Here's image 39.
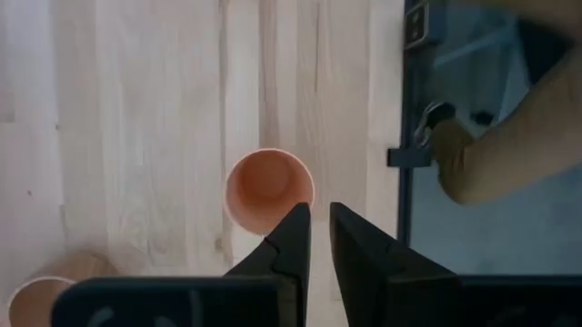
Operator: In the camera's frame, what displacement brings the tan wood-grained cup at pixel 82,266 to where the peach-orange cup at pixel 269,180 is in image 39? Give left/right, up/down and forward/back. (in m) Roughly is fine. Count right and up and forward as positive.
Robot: [0.20, 0.09, 0.05]
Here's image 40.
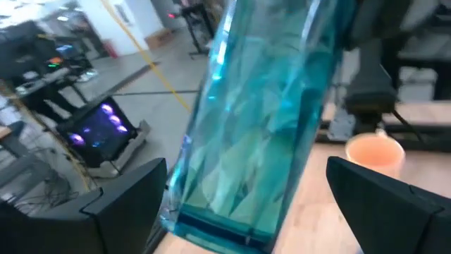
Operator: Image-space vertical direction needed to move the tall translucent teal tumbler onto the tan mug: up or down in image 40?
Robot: down
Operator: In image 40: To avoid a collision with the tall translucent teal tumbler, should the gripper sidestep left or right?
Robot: left
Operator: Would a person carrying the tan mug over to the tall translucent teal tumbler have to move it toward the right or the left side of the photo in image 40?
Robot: left
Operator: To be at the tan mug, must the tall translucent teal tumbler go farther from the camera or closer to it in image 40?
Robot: farther
